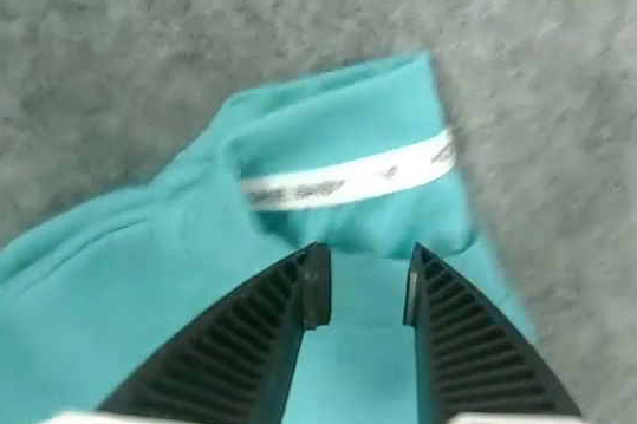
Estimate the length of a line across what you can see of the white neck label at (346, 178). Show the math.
Physical size ≈ 5.7 cm
Edges: (248, 203), (454, 152)
Size in the image = √((454 − 248)² + (203 − 152)²) = 212 px
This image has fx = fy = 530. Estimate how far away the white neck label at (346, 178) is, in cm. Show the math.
Depth = focal length × physical size ÷ size in the image = 530 × 5.7 ÷ 212 = 14.2 cm
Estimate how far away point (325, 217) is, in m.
0.14
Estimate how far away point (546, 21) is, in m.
0.15
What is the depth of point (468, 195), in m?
0.15
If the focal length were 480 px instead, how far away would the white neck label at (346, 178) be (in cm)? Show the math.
Depth = focal length × physical size ÷ size in the image = 480 × 5.7 ÷ 212 = 12.9 cm
